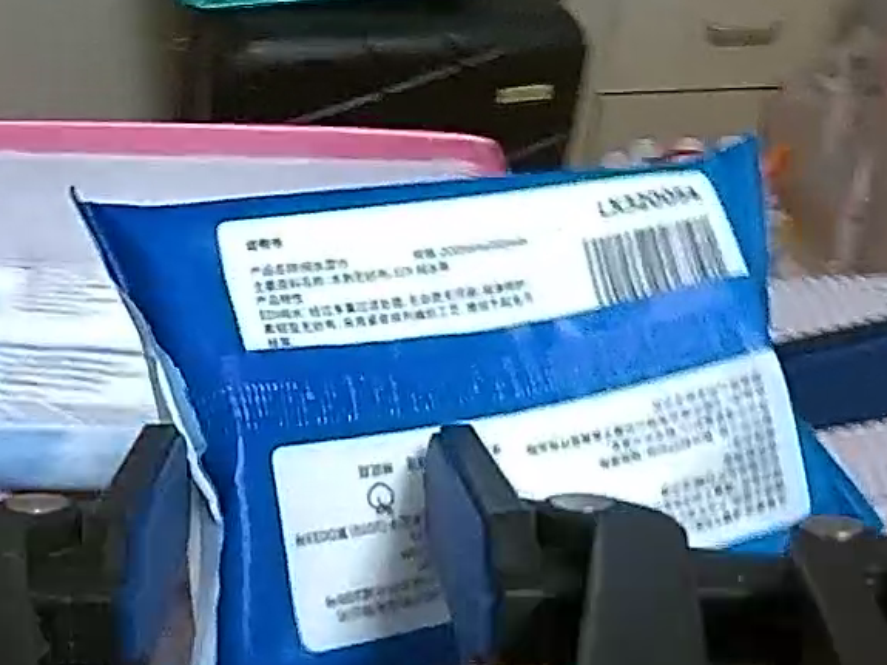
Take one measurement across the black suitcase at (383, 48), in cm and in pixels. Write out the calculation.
Actual size: about 35.0 cm
Edges: (190, 19), (580, 78)
Apparent size = sqrt((580 - 190)^2 + (78 - 19)^2) = 394 px
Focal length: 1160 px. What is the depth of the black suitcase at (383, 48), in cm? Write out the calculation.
Depth = focal length * actual size / apparent size = 1160 * 35.0 / 394 = 103.0 cm
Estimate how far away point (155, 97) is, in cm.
119.2
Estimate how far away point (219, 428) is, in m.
0.166
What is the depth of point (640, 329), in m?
0.185
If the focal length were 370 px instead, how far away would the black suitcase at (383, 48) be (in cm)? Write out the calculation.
Depth = focal length * actual size / apparent size = 370 * 35.0 / 394 = 32.9 cm
